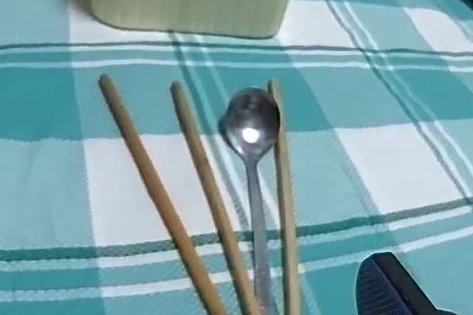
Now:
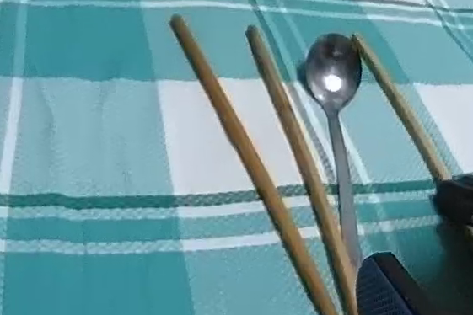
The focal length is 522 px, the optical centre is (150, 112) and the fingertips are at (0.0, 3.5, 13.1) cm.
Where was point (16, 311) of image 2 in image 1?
out of view
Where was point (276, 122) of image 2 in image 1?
[193, 175]
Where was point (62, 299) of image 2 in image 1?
out of view
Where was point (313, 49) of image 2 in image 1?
[231, 103]
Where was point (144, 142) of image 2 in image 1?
[69, 198]
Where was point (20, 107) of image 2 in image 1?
out of view
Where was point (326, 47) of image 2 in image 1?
[243, 101]
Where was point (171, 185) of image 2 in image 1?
[93, 238]
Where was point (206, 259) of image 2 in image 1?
[122, 304]
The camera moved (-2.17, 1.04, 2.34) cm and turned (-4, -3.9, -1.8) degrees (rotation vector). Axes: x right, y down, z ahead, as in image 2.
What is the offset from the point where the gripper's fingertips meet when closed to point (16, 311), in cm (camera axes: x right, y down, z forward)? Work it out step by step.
In image 1: out of view, so can't triangulate
Depth ≈ 17.8 cm
Right of the camera ≈ -5.0 cm
Down from the camera ≈ 7.3 cm
Offset = (right, down, depth) - fingertips = (-5.0, 7.3, 17.8) - (0.0, 3.5, 13.1) = (-5.0, 3.8, 4.7) cm
Is that point where the fingertips would close? no
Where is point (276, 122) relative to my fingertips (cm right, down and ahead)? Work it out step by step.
In image 1: (193, 175)
Lens distortion: small
With the camera's turn undone = (193, 175) rotated by (4, 3.9, 1.8) degrees = (227, 140)
Parallax in x = 227 - 276 = -49 px
Pixels from centre = 227 - 150 = 77 px
Depth = (focal length * move right - pixels from centre * move ahead) / parallax = (522 * (-2.17) - 77 * 2.34) / (-49) = (-1132.74 - 180.18) / (-49) = -1312.92 / (-49) = 26.8 cm
Right of the camera = (x - centre x) * depth / focal length = (276 - 150) * 26.8 / 522 = 6.5 cm
Down from the camera = (y - centre y) * depth / focal length = (122 - 112) * 26.8 / 522 = 0.5 cm
Offset = (right, down, depth) - fingertips = (6.5, 0.5, 26.8) - (0.0, 3.5, 13.1) = (6.5, -3.0, 13.7) cm
Is that point where the fingertips would close? no
